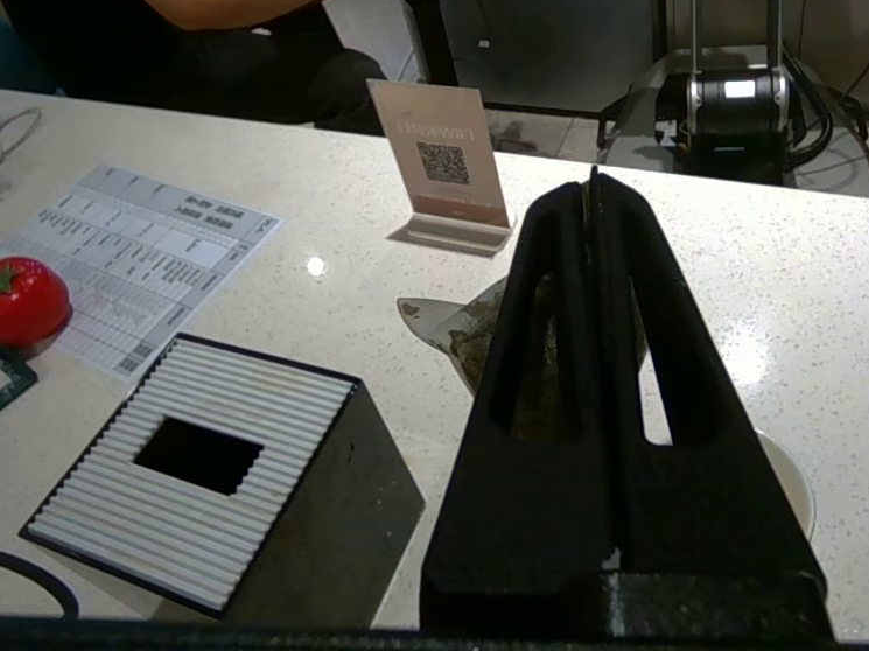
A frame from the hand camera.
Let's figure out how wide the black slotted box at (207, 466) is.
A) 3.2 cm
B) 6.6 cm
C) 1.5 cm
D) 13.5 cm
D)

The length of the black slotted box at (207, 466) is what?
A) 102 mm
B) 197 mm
B)

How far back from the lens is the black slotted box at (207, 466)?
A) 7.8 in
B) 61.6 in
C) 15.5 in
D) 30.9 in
C)

